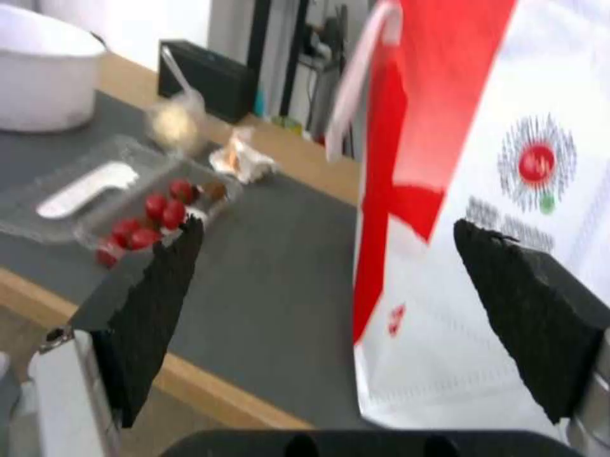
Estimate the distance between the camera and the bag at column 508, row 191. Answer in m. Format: JSON
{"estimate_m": 0.197}
Distance of the point at column 418, row 216 from the lens (m)? Format: JSON
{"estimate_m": 0.223}
From the camera, how far is the point at column 145, row 353 (m)? Format: JSON
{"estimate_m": 0.081}
Identify the one closer to the camera: the point at column 148, row 202 or the point at column 282, row 202. Format: JSON
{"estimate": "point at column 148, row 202"}
Estimate depth: the point at column 35, row 148. Answer in m. Format: JSON
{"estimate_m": 0.406}
Who's farther from the camera here, the point at column 243, row 355 or the point at column 156, row 185? Format: JSON
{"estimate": "point at column 156, row 185"}
